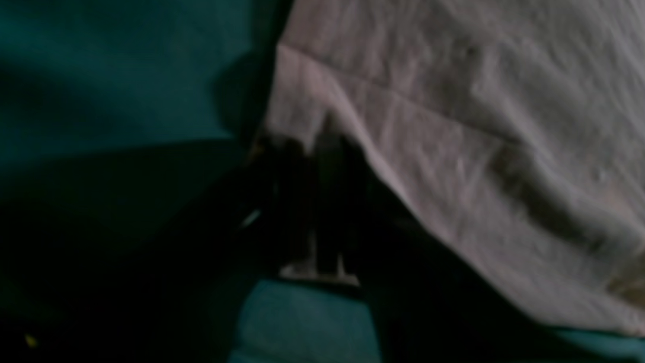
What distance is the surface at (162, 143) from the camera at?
102 mm
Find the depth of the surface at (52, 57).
92 mm
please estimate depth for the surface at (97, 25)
97 mm
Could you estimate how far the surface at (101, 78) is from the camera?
96 mm
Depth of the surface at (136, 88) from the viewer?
100 mm
